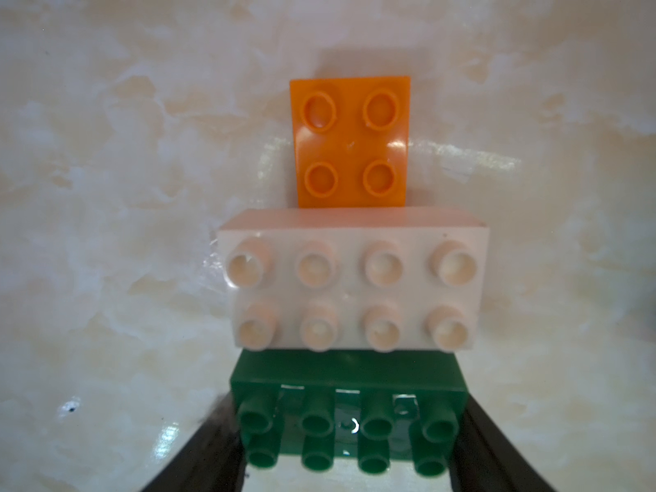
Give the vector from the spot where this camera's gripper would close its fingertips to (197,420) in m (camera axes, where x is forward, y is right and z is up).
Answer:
(0.047, -0.071, -0.032)

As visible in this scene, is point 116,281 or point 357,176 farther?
point 116,281

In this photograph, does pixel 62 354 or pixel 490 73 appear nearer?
pixel 490 73

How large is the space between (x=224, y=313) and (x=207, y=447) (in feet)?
0.206

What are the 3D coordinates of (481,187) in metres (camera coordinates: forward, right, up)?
(0.096, 0.056, 0.020)

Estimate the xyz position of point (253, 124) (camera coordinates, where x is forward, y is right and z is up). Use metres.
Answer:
(0.096, -0.025, 0.039)

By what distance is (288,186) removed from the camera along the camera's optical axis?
0.333ft

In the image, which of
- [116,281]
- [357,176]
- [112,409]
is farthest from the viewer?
[112,409]

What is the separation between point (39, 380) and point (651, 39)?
0.273 meters

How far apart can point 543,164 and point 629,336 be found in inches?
3.26

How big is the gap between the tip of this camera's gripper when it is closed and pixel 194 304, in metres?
0.072

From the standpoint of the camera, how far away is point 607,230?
0.097 m

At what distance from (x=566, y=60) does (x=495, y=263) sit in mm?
66

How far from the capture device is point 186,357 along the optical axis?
13.0 centimetres

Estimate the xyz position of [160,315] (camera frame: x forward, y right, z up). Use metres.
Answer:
(0.124, -0.072, -0.028)

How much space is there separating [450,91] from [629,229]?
84mm

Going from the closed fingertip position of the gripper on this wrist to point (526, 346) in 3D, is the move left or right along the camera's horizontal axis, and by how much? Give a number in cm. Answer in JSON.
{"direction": "right", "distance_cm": 8.0}

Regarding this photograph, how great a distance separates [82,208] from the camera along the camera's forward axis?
11.1 cm

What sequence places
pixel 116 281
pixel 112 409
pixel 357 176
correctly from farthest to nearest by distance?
1. pixel 112 409
2. pixel 116 281
3. pixel 357 176

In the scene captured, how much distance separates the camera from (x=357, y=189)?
0.254 feet

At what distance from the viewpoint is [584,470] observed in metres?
0.136

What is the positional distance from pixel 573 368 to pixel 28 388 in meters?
0.255

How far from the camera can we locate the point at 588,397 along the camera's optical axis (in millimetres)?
121

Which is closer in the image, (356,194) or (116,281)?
(356,194)

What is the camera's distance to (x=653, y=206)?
0.093m

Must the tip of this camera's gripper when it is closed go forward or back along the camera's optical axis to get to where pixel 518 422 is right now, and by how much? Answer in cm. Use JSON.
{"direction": "forward", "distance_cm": 3.3}

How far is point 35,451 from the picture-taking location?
15.8 centimetres
